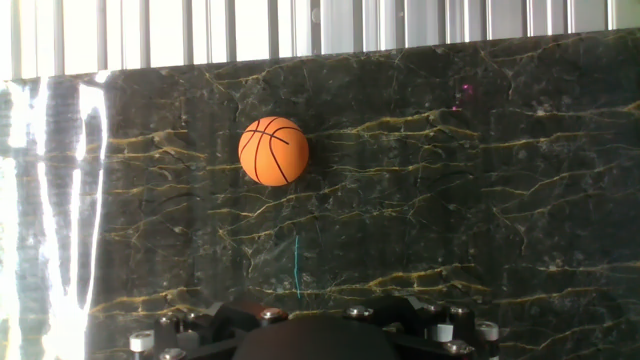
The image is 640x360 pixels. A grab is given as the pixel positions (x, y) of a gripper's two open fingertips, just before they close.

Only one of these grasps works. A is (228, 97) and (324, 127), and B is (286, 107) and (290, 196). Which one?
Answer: B

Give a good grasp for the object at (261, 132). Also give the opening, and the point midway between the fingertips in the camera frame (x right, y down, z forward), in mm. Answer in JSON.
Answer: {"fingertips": [[249, 190], [302, 115]], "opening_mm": 80, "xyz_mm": [-41, -20, 396]}

